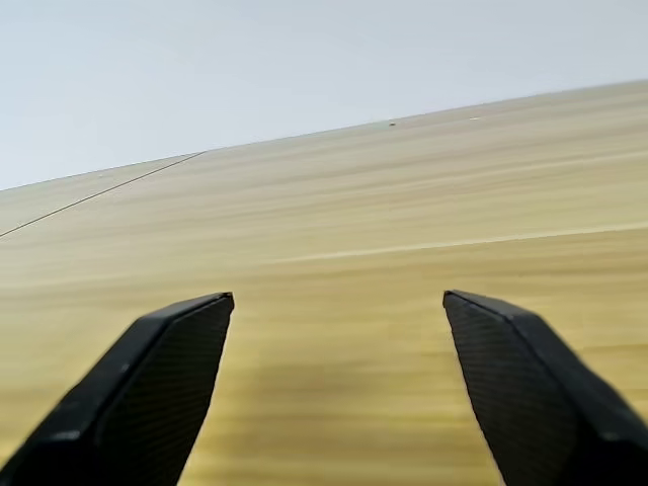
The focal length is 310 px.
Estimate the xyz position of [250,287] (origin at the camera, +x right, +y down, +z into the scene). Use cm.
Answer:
(-4.7, 1.4, 18.5)

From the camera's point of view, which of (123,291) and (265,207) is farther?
(265,207)

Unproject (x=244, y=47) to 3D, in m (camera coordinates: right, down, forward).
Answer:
(-0.135, -0.345, 0.489)

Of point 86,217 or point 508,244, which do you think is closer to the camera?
point 508,244

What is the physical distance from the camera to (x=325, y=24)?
0.458 m

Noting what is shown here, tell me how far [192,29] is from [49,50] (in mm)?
267

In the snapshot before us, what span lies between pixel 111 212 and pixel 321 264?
318 mm

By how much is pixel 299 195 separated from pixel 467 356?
248 millimetres

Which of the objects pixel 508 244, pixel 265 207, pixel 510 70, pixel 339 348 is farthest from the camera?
pixel 510 70

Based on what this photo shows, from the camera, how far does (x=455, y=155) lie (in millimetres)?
320

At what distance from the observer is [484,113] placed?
1.454 ft

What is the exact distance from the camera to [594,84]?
0.454 meters

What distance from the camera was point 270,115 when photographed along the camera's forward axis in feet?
1.780

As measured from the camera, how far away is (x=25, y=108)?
570mm

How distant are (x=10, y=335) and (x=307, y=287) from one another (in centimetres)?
18.6

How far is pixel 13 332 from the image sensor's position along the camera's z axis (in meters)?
0.187

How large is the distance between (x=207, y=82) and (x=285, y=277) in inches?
19.61

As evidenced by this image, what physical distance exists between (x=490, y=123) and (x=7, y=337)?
519 millimetres

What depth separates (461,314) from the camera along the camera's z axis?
0.089 m

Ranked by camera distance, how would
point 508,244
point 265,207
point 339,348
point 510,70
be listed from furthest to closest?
1. point 510,70
2. point 265,207
3. point 508,244
4. point 339,348

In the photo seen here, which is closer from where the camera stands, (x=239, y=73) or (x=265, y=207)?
(x=265, y=207)

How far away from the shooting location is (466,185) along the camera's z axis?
253mm

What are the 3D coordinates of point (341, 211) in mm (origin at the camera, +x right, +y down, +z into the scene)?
(11, -44, 257)
